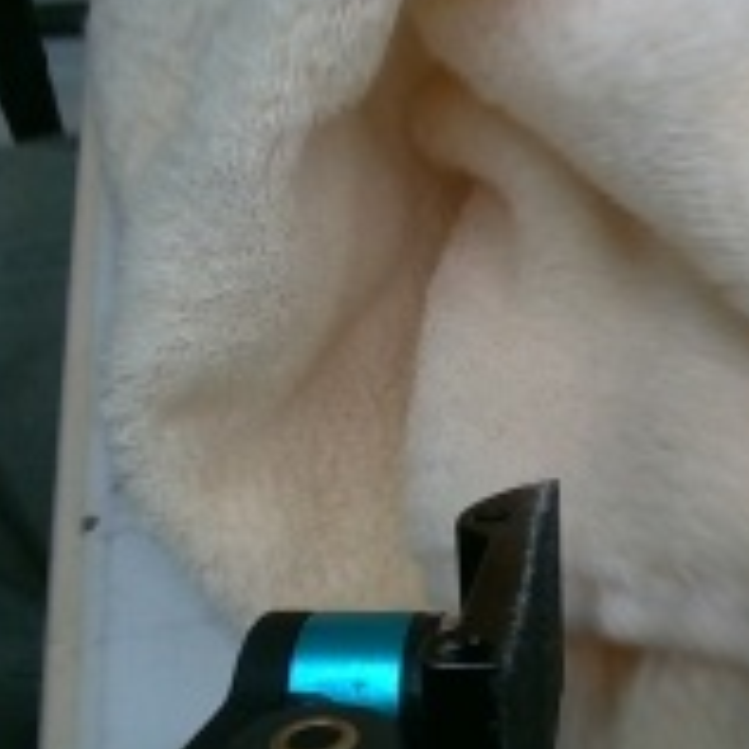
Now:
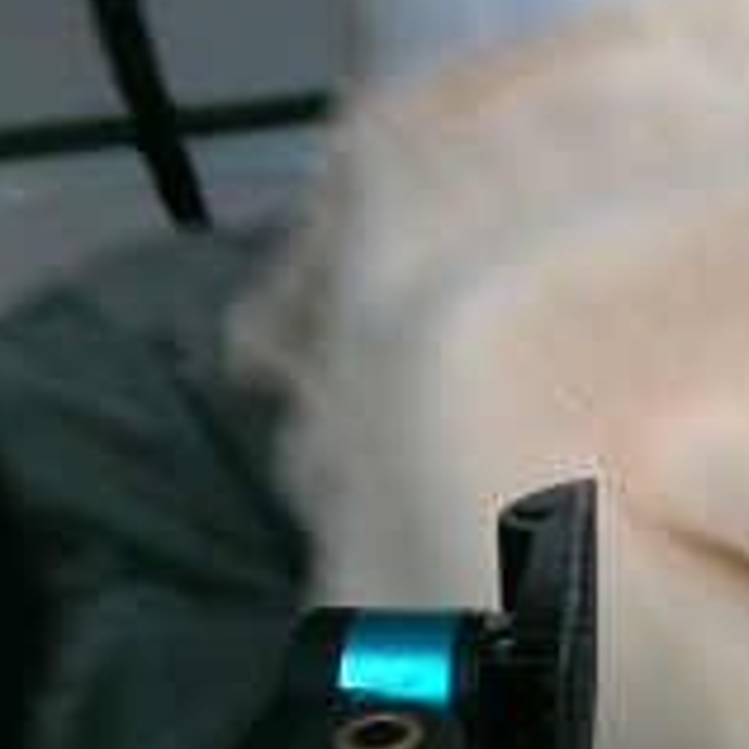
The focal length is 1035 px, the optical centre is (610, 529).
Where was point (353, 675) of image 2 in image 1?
on the gripper
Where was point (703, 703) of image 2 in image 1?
out of view
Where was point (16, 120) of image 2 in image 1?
out of view
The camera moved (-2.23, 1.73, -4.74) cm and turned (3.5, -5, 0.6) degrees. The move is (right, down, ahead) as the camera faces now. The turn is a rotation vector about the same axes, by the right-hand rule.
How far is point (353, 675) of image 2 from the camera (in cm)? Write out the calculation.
Same point in image 1: it moves with the camera, so can't triangulate
Estimated depth ≈ 8.0 cm
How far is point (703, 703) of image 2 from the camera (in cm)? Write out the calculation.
Same point in image 1: out of view, so can't triangulate
Estimated depth ≈ 18.9 cm
